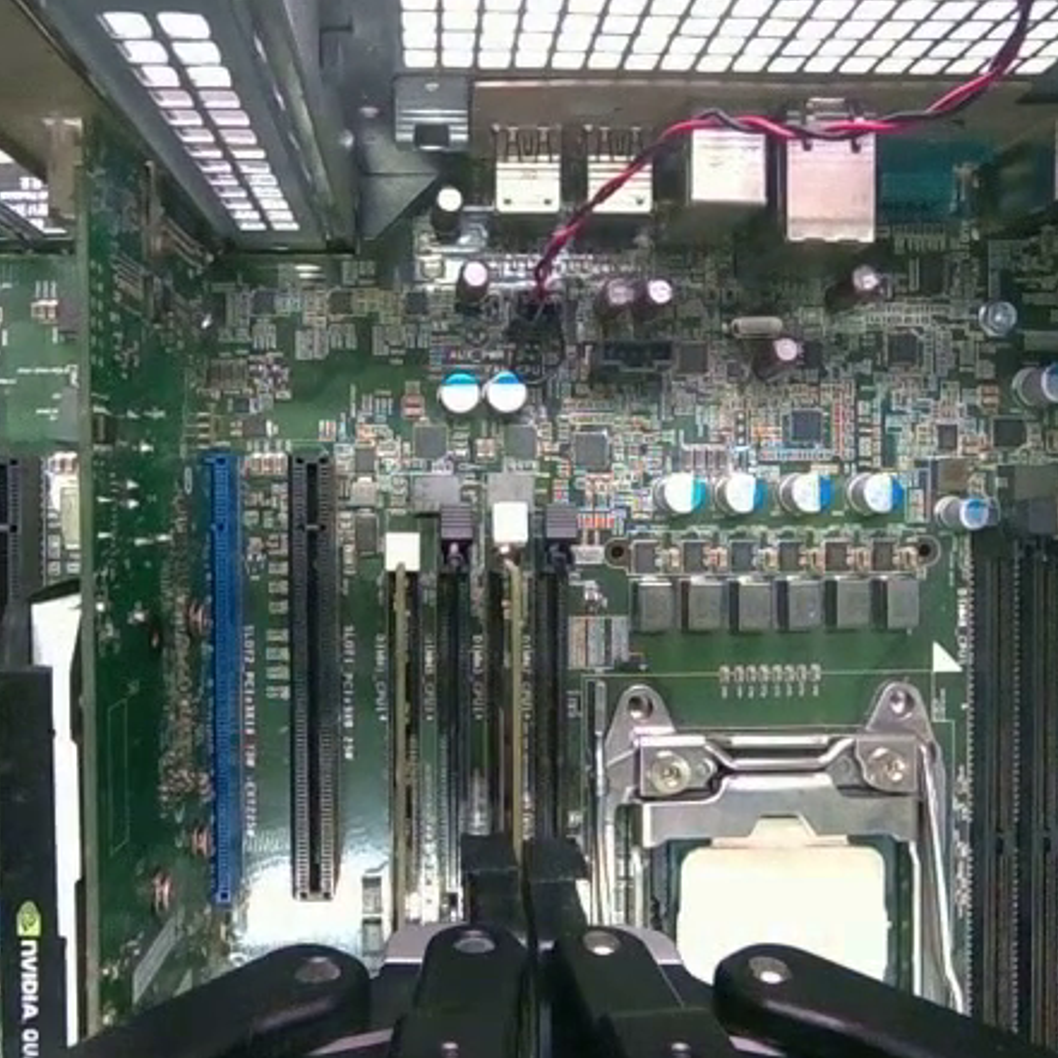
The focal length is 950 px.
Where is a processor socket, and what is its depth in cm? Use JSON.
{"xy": [785, 872], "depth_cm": 19.4}
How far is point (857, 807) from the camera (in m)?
0.196
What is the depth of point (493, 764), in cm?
19.7
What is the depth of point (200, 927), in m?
0.177
